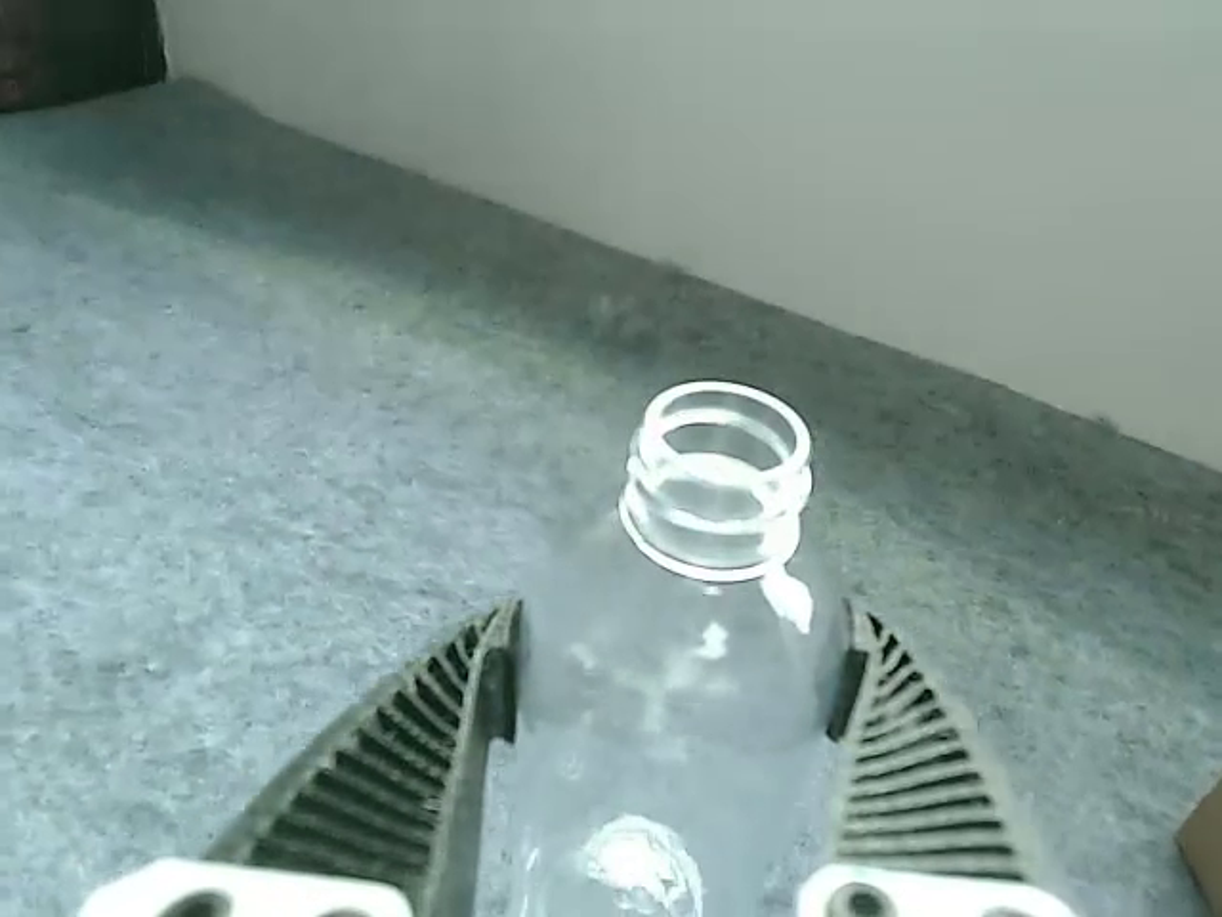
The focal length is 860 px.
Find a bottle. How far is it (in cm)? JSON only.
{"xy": [684, 640], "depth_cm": 10.2}
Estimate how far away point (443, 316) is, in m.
0.45
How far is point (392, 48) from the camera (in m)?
0.55
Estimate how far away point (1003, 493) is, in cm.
38.0
